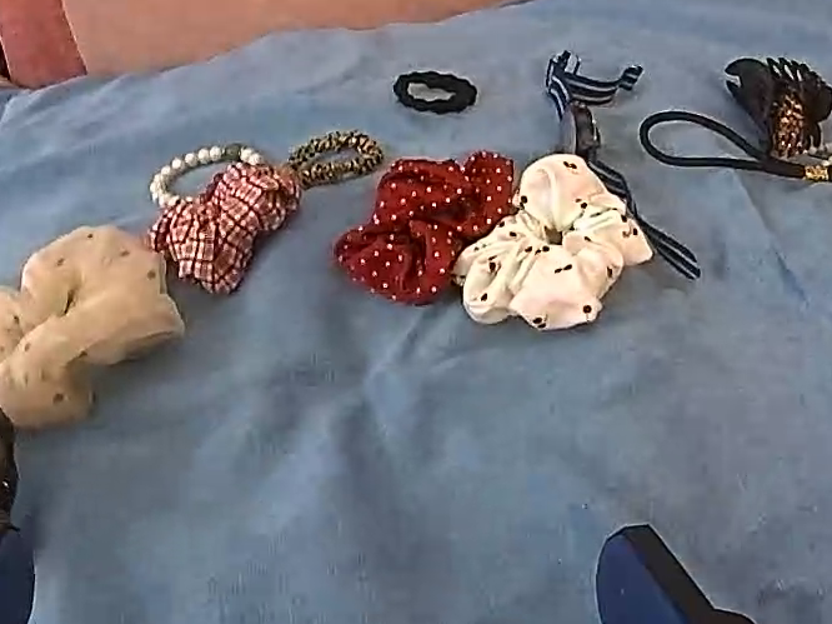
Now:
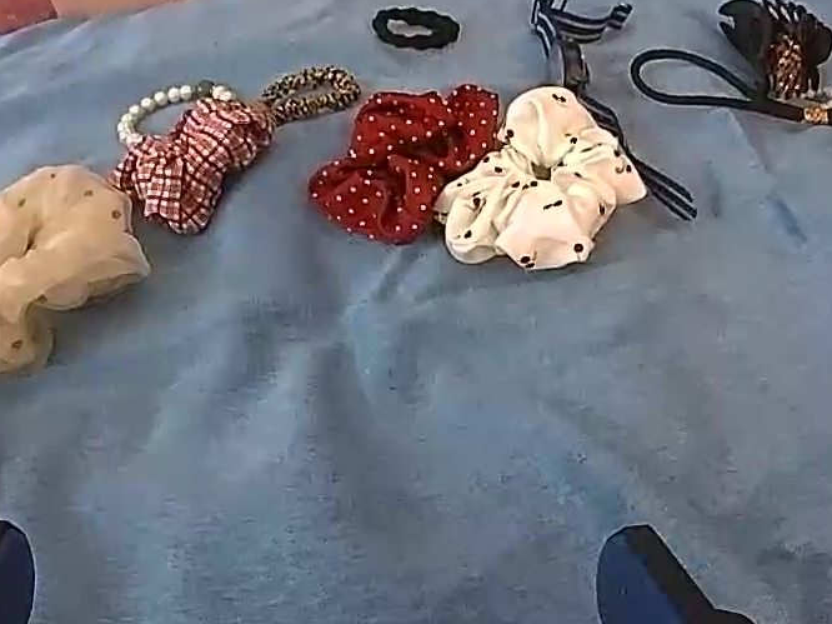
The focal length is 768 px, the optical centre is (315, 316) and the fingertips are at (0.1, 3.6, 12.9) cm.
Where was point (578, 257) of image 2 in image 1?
[587, 317]
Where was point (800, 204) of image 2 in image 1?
[800, 261]
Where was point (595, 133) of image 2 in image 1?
[604, 198]
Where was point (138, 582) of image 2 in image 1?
[175, 621]
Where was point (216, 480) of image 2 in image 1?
[248, 528]
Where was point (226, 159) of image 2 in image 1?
[256, 223]
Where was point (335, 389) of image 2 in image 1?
[360, 444]
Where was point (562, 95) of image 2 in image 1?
[573, 162]
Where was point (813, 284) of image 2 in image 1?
[812, 338]
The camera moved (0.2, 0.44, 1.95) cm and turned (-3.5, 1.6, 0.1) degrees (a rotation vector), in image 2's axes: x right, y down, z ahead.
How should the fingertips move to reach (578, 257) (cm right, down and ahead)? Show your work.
Same point in image 1: (587, 317)
Lens distortion: too large to triangulate
Depth by eye ~ 27.3 cm
Right of the camera ~ 9.8 cm
Down from the camera ~ -2.2 cm
Offset = (right, down, depth) - fingertips = (9.8, -2.2, 27.3) - (0.1, 3.6, 12.9) = (9.7, -5.8, 14.4) cm
Would closing now pinch that exact spot? no
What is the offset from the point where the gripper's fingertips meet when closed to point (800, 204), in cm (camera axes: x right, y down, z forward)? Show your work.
Same point in image 1: (800, 261)
Lens distortion: large, but it mostly cancels out here
Without the rotation = (800, 261) rotated by (3.5, -1.6, -0.1) degrees = (773, 214)
Disparity in x = 773 - 800 = -27 px
Pixels from centre = 773 - 315 = 458 px
Depth = (focal length * move right - pixels from centre * move ahead) / disparity = (768 * 0.2 - 458 * 1.95) / (-27) = (153.6 - 893.1) / (-27) = -739.5 / (-27) = 27.4 cm
Right of the camera ~ 20.4 cm
Down from the camera ~ -4.7 cm
Offset = (right, down, depth) - fingertips = (20.4, -4.7, 27.4) - (0.1, 3.6, 12.9) = (20.3, -8.3, 14.5) cm
Would closing now pinch that exact spot? no
